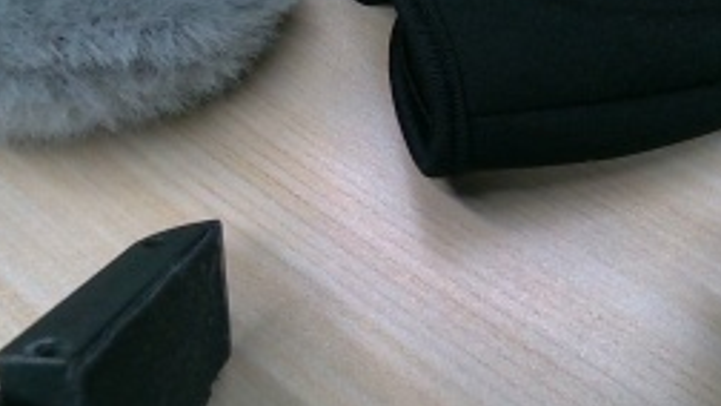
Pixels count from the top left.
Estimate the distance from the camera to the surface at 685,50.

98 millimeters

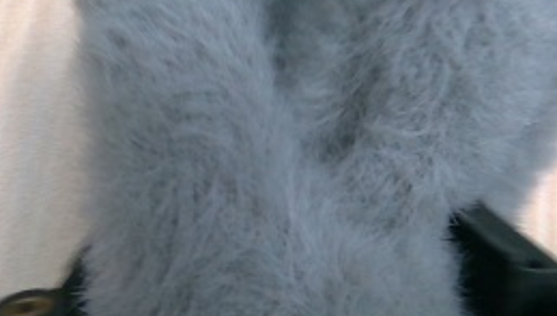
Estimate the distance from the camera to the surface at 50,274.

101 millimeters

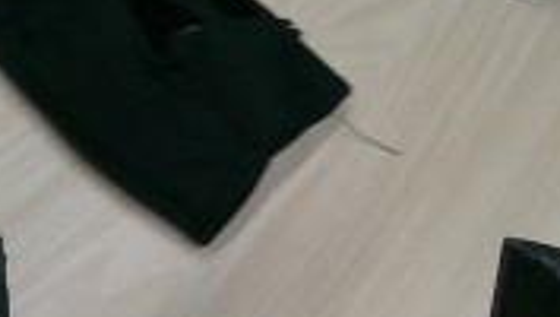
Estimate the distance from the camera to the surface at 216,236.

229 millimeters

